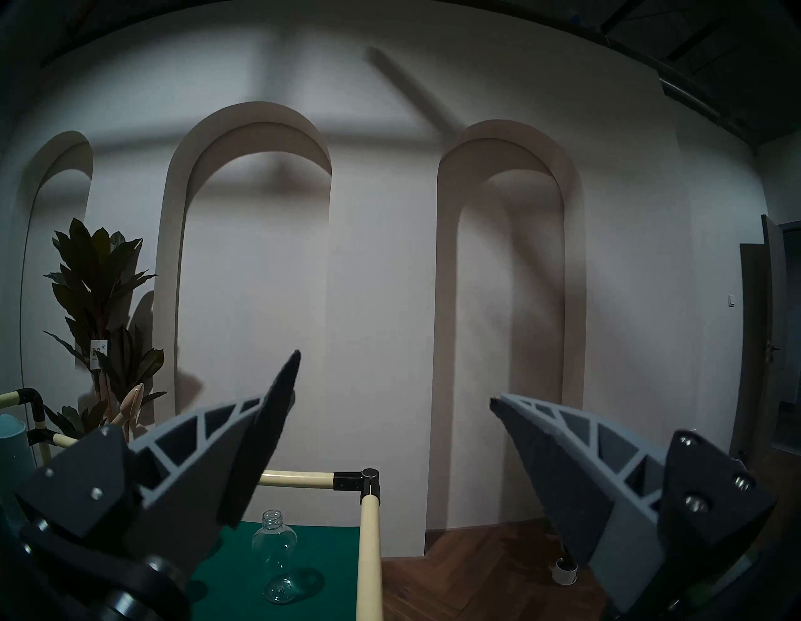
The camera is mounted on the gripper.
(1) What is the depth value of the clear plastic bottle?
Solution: 14 inches
